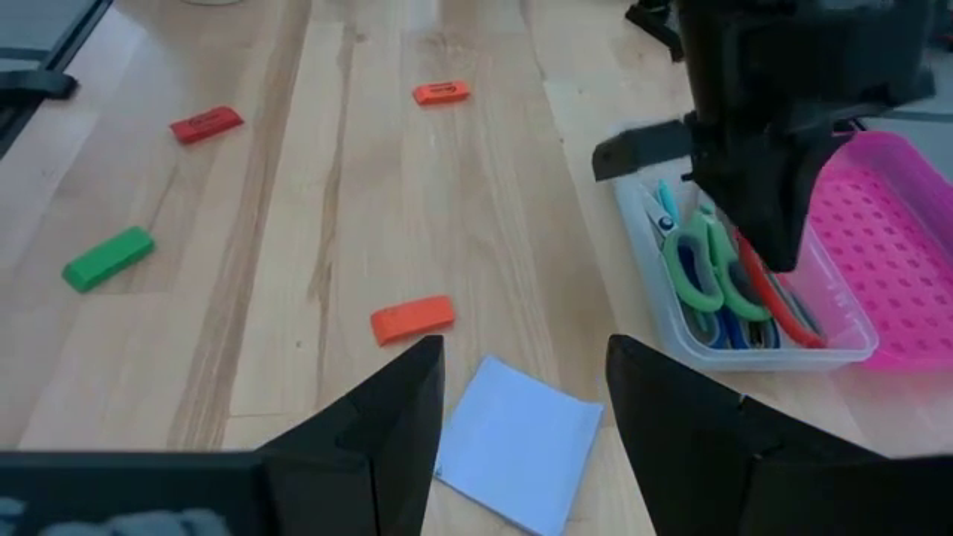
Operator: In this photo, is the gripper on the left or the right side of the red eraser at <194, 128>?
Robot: right
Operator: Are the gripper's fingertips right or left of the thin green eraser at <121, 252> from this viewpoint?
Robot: right
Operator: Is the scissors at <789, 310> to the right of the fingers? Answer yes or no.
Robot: yes
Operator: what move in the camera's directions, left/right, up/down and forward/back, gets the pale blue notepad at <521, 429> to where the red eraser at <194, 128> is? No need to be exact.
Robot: left 24 cm; up 20 cm; forward 10 cm
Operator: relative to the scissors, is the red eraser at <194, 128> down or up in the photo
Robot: up
